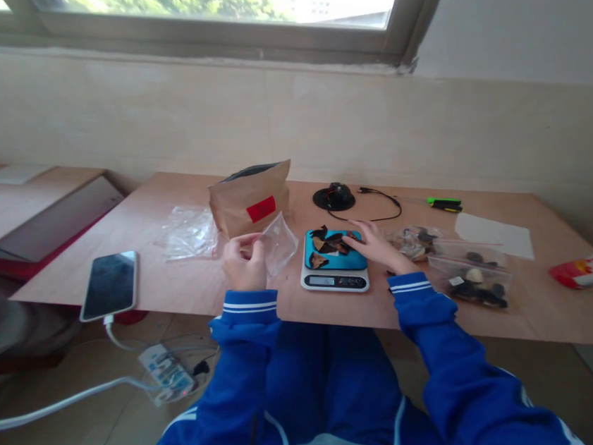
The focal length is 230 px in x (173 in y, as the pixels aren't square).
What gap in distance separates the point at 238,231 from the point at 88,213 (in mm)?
607

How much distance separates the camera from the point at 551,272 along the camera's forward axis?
18.16 inches

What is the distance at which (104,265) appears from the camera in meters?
0.484

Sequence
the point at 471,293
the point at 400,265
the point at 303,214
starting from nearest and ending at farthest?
the point at 400,265 < the point at 471,293 < the point at 303,214

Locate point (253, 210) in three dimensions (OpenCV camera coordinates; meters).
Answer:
(-0.088, -0.033, 0.468)

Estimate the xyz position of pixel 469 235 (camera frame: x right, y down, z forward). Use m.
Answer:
(0.436, 0.045, 0.545)

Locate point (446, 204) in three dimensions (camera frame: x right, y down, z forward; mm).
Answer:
(426, -69, 612)

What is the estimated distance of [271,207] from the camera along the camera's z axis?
485 mm

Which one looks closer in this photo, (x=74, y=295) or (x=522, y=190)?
(x=74, y=295)

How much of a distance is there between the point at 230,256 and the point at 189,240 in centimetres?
26.2

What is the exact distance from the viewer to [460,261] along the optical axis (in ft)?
1.466

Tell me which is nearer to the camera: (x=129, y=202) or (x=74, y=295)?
(x=74, y=295)

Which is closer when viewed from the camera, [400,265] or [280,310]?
[400,265]

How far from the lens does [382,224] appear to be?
576 mm

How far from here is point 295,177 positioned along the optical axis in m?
0.683

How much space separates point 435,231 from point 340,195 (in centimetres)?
26.3

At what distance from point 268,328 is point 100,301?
0.337 metres

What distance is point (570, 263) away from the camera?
17.01 inches

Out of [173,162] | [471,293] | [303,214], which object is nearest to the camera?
[471,293]

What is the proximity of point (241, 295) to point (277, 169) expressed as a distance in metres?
0.289

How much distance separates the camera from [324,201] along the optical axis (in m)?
0.636

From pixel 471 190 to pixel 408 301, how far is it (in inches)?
23.40

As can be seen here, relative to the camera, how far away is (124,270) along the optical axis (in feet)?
1.548
